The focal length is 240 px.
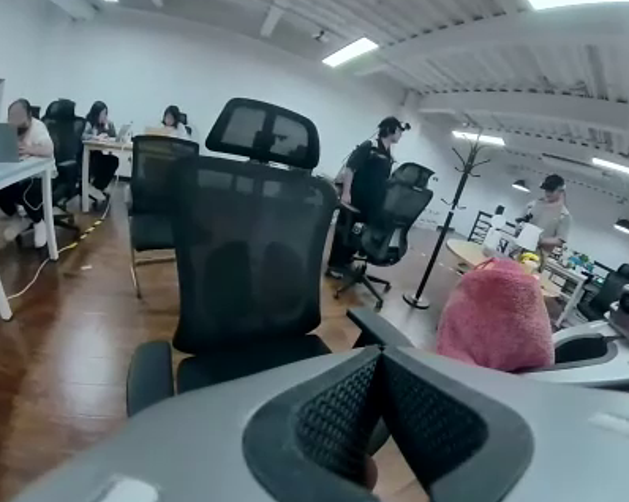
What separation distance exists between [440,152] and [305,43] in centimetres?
338.3

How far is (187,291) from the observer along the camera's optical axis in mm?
614

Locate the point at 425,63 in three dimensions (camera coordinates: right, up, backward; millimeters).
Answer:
(1538, 2861, -2724)

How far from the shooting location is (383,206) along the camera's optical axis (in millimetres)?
1645

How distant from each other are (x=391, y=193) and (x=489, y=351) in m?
1.586

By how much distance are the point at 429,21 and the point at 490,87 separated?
1.644 m

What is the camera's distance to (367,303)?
1.971 meters

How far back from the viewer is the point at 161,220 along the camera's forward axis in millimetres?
1526

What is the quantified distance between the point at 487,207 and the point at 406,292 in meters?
3.774

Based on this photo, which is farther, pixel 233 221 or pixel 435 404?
pixel 233 221

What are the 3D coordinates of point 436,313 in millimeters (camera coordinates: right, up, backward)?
(1124, -610, -2009)

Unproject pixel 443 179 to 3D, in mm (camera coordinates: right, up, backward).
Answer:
(2771, 1593, -4553)

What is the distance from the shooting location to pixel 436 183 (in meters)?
4.564

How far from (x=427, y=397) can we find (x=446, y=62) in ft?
13.103

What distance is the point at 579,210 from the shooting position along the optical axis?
2.885 metres

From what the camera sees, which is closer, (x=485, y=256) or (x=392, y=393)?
(x=392, y=393)

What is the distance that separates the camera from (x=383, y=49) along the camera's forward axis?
2.688m

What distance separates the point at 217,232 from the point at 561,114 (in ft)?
12.418

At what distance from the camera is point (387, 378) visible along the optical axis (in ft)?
0.313

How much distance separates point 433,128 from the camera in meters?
4.179

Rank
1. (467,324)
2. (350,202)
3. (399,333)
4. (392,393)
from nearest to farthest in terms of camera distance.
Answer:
(392,393), (467,324), (399,333), (350,202)

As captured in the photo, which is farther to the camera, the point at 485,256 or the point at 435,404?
the point at 485,256

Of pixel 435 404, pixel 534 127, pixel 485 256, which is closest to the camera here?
pixel 435 404
